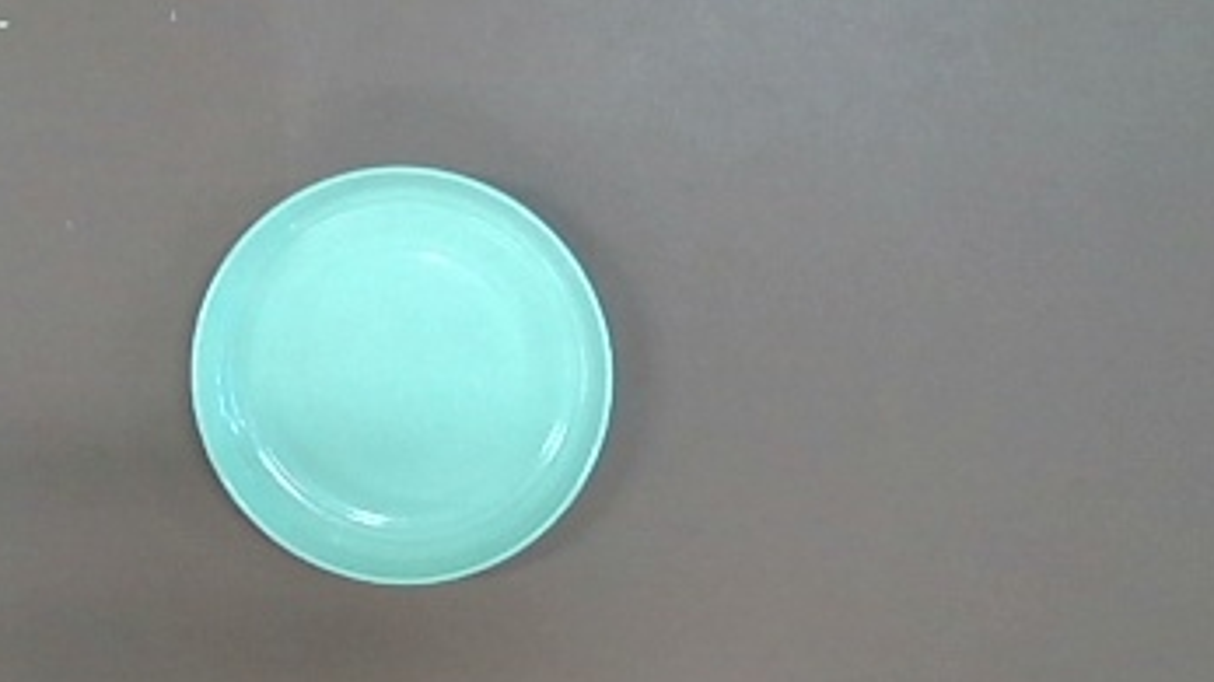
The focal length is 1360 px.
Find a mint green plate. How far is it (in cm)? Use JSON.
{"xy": [404, 341], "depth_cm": 65.4}
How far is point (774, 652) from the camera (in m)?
0.681
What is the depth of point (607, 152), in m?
0.639
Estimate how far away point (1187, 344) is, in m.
0.646
